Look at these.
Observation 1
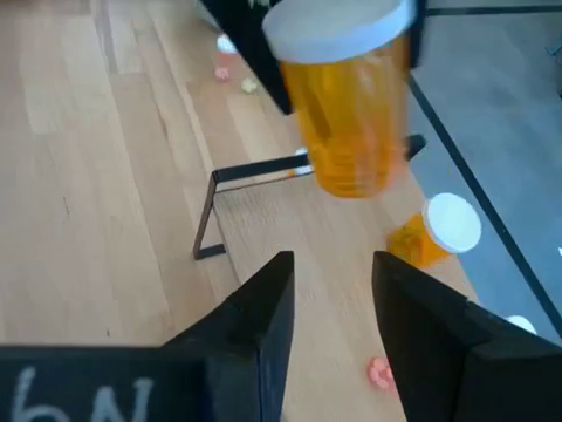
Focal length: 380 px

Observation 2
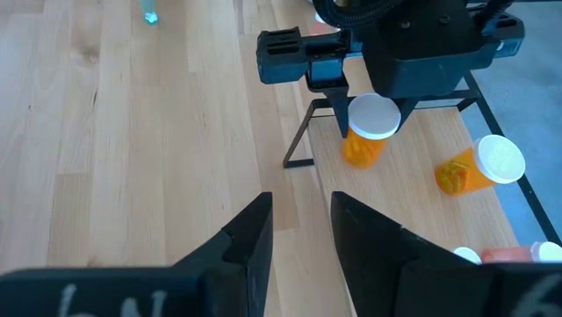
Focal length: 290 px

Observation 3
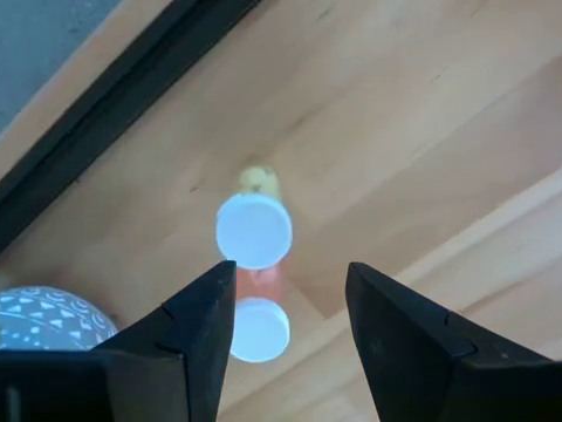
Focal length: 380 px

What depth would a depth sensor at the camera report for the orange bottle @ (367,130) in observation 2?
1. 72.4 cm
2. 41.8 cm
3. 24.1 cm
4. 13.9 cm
3. 24.1 cm
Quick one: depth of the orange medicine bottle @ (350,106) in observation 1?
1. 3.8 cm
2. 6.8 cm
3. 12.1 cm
3. 12.1 cm
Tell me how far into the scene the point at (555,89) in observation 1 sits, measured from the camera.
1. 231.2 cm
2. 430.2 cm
1. 231.2 cm
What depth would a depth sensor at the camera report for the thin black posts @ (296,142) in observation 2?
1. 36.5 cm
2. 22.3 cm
1. 36.5 cm
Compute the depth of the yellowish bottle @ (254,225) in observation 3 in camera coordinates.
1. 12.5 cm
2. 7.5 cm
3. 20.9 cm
1. 12.5 cm
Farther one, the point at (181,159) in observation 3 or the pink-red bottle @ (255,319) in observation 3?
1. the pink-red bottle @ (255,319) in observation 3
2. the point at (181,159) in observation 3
2. the point at (181,159) in observation 3
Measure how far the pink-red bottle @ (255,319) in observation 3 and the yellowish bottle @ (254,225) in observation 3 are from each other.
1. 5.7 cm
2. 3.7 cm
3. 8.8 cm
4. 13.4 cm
2. 3.7 cm
